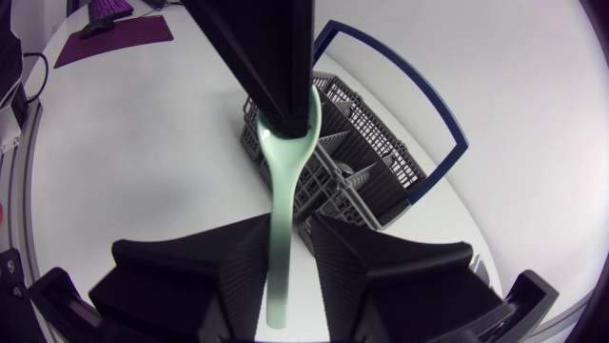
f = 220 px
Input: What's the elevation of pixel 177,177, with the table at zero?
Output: Roughly 0.0 cm
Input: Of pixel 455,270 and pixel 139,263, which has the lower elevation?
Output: Pixel 139,263
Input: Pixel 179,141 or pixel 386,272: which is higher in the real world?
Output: Pixel 386,272
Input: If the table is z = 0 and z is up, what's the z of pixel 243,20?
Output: Roughly 20.7 cm
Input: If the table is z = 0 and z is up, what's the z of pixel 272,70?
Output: Roughly 18.9 cm
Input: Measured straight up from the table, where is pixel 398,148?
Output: Roughly 11.1 cm
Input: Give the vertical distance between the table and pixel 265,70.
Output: Roughly 18.7 cm
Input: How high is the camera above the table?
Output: Roughly 24.3 cm
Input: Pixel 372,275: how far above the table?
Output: Roughly 20.9 cm
